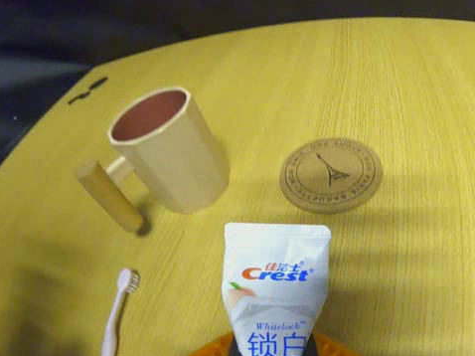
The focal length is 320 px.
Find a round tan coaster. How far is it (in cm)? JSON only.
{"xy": [332, 169], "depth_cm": 26.1}
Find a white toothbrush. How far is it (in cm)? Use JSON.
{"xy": [129, 278], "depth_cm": 23.1}
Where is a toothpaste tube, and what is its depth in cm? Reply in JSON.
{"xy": [274, 252], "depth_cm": 14.4}
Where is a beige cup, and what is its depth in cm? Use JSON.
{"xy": [160, 132], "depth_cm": 20.5}
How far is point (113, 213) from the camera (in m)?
0.226
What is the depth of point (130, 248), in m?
0.264
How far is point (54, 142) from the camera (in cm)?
46.5
